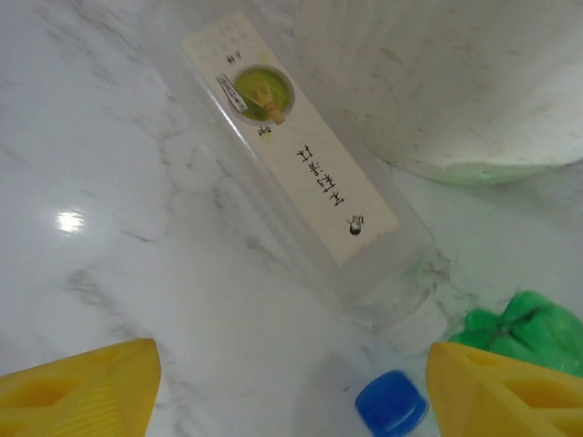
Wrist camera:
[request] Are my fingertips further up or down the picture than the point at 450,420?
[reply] up
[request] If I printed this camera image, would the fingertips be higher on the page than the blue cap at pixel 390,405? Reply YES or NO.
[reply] YES
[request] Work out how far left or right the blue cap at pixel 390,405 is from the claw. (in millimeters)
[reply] right 45 mm
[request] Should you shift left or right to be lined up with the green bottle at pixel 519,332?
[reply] right
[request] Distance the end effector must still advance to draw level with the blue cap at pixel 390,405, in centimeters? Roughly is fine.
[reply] 5 cm
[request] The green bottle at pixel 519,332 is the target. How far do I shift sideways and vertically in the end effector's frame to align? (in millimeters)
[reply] right 101 mm; down 40 mm
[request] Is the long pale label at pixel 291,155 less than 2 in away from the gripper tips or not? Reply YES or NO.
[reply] NO
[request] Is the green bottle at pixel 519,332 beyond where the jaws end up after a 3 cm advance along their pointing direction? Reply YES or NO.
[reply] YES
